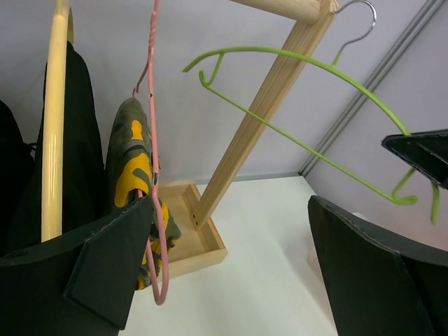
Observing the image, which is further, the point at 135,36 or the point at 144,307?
the point at 144,307

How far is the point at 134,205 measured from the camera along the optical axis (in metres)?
0.128

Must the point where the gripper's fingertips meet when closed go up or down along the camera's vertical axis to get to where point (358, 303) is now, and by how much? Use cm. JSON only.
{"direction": "down", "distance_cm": 2.7}

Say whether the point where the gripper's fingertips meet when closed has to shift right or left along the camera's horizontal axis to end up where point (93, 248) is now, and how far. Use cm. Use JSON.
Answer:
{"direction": "left", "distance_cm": 4.4}

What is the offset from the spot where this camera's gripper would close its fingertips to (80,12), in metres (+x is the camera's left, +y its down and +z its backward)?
(0.232, -0.265, -0.277)

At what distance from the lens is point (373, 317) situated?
8.3cm

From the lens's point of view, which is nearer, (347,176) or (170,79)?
(170,79)

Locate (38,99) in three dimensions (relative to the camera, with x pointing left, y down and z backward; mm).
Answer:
(344, -125, -492)

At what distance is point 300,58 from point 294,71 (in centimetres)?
3.1

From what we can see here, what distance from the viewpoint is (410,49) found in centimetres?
77.6

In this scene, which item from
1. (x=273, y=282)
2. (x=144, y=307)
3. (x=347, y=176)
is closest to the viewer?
(x=144, y=307)

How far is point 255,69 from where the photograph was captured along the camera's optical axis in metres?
0.655

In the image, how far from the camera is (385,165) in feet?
2.797

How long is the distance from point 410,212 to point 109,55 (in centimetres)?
87.3

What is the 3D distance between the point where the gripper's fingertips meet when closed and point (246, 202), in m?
0.728

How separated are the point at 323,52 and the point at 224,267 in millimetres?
603

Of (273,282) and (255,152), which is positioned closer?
(273,282)

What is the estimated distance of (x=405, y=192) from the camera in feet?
2.637

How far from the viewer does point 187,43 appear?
0.536 metres

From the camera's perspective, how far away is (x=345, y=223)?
10.3 cm

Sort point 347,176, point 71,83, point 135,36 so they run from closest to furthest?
point 71,83
point 135,36
point 347,176

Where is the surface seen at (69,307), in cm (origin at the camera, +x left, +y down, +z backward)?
(4.4, 3.9, -7.6)

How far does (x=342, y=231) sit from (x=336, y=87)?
827 mm

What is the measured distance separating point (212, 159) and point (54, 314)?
2.546ft

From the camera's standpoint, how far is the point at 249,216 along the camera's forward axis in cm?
83.2

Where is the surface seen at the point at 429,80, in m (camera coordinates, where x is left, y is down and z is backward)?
(-0.555, -0.242, -0.740)

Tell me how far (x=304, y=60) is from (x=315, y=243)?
298mm
